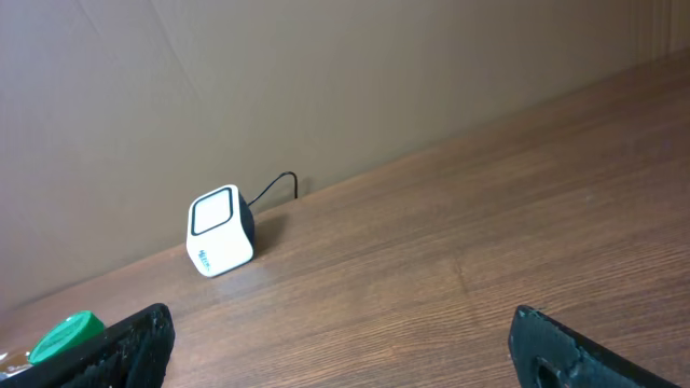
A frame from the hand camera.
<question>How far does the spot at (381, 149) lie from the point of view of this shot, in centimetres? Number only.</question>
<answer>63.1</answer>
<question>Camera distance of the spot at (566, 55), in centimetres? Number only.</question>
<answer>56.3</answer>
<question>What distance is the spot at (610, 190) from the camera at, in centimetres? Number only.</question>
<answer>35.2</answer>
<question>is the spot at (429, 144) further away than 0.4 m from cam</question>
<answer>Yes.</answer>
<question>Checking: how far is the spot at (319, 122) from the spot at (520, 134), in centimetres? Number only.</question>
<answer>32.1</answer>
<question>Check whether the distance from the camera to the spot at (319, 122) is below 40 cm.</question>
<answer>No.</answer>
